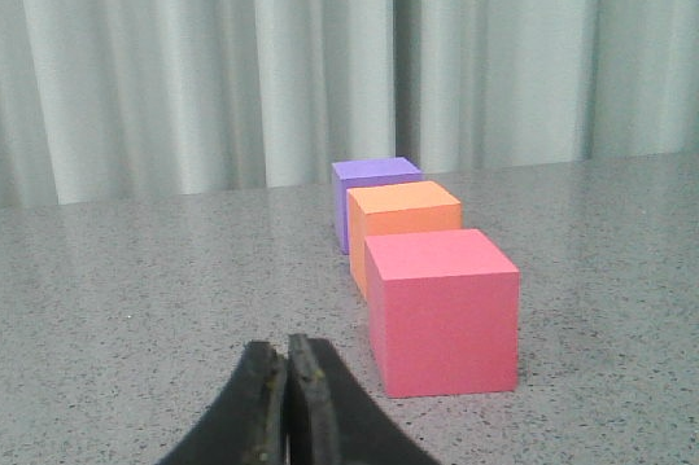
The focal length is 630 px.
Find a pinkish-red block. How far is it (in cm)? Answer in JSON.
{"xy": [444, 293], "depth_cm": 28.3}
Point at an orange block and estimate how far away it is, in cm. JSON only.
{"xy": [409, 207], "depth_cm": 38.0}
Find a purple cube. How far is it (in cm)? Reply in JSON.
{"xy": [366, 172], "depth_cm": 48.4}
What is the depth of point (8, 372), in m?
0.353
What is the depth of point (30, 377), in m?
0.345
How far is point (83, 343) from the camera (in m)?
0.379
